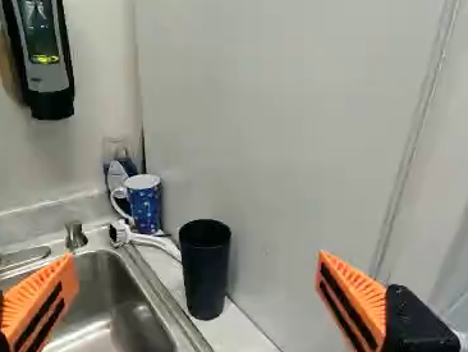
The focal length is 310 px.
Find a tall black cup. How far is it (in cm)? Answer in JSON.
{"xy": [206, 268], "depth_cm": 48.8}
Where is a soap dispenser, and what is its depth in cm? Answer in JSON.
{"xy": [37, 37], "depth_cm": 57.5}
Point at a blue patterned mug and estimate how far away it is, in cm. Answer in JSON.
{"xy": [143, 204], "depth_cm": 74.3}
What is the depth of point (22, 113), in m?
0.69
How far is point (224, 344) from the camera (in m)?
0.50
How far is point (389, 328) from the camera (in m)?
0.11
